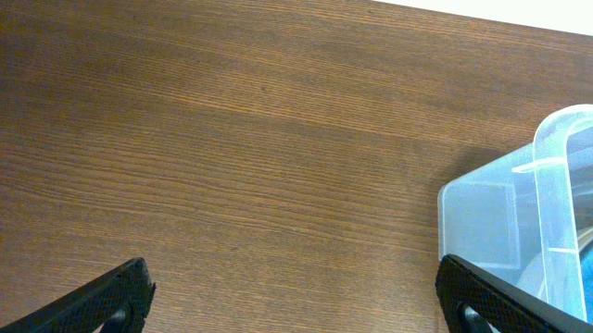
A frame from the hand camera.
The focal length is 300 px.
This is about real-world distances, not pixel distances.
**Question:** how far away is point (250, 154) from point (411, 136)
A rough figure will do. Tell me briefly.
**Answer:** The straight-line distance between point (411, 136) and point (250, 154) is 16 cm.

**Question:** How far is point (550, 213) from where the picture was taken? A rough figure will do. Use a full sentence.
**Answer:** Relative to the camera, point (550, 213) sits at a depth of 14 cm.

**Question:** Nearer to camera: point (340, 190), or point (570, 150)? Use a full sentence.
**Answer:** In the depth comparison of point (340, 190) and point (570, 150), the closer one is point (570, 150).

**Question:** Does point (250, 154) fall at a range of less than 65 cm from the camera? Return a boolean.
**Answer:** true

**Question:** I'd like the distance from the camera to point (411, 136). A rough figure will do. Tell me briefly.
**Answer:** The camera is separated from point (411, 136) by 29 cm.

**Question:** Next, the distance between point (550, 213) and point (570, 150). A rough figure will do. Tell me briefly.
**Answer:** Going straight from point (550, 213) to point (570, 150) covers 5 cm.

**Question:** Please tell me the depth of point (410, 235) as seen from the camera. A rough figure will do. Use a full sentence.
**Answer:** From where the picture was taken, point (410, 235) is about 27 cm away.

